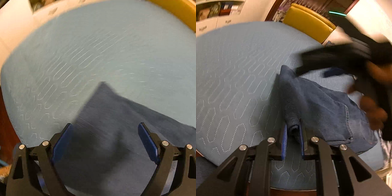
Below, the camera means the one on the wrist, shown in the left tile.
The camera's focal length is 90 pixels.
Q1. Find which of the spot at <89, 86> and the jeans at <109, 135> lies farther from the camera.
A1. spot at <89, 86>

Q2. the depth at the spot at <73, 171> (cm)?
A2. 15.8

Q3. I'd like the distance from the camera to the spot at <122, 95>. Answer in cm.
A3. 20.8

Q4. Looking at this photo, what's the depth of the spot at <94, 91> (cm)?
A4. 20.9

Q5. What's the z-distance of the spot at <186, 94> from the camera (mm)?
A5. 212

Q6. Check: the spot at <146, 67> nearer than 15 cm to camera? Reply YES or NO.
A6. NO.

